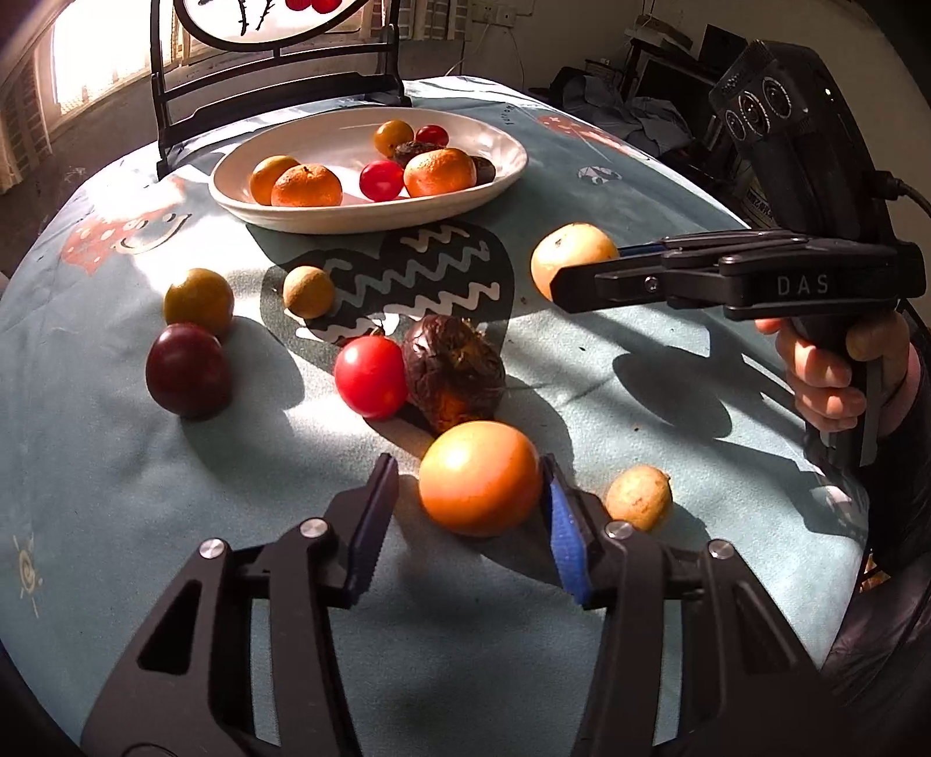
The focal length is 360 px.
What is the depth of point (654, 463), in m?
0.138
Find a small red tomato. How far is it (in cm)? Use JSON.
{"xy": [370, 364], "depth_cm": 12.3}
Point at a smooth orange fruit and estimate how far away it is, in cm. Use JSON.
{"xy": [480, 474], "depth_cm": 9.5}
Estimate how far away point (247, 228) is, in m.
0.199
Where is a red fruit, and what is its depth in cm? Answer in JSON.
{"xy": [189, 379], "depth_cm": 10.9}
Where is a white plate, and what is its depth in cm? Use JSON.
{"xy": [334, 140], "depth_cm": 28.9}
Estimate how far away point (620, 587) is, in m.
0.057
